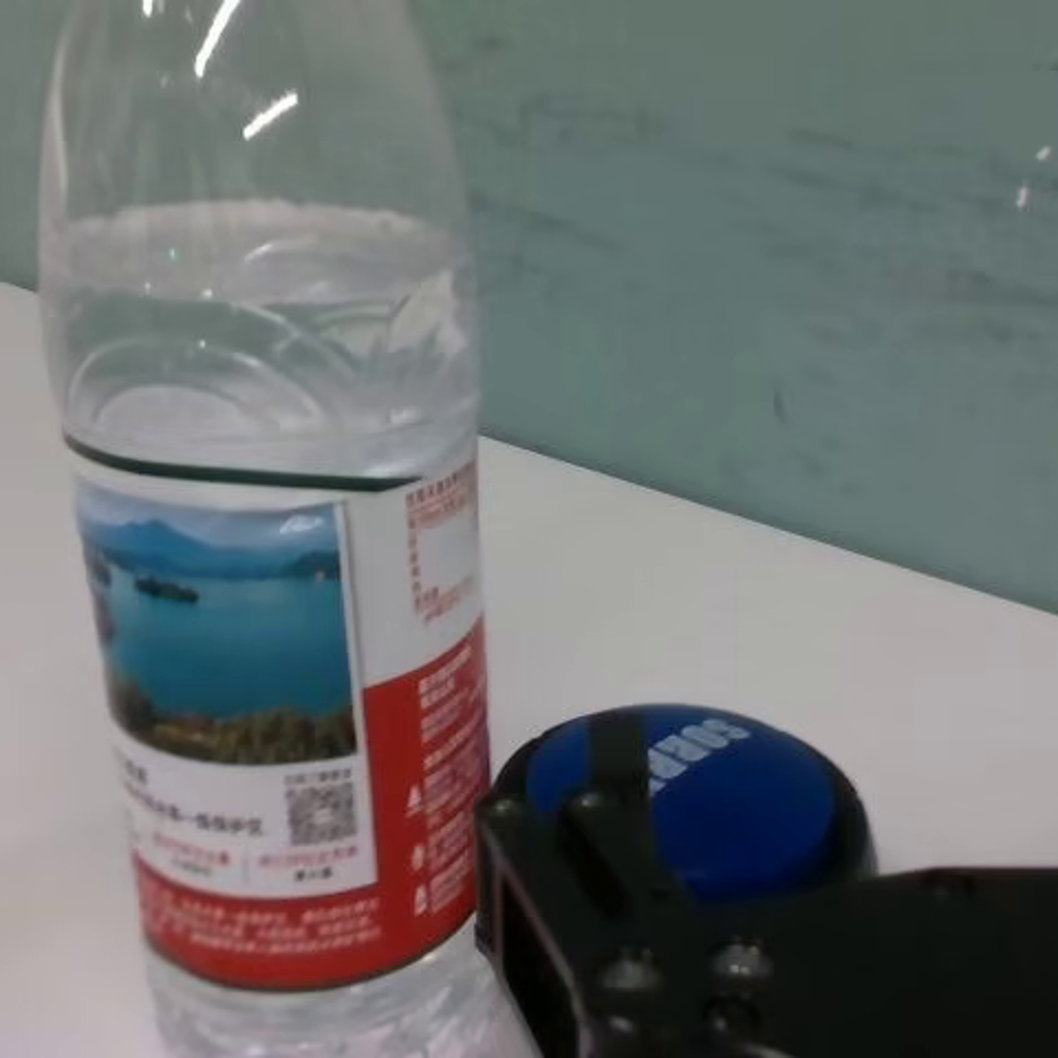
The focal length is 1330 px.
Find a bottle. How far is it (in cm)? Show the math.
Pixel: (256, 258)
Edges: (82, 534), (474, 521)
Span in the image = √((474 − 82)² + (534 − 521)²) = 392 px
Actual span ≈ 5.8 cm
Distance from the camera = focal length × actual span ÷ span in the image = 1330 × 5.8 ÷ 392 = 19.7 cm
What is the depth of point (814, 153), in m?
0.449
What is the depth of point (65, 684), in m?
0.390
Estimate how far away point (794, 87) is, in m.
0.446
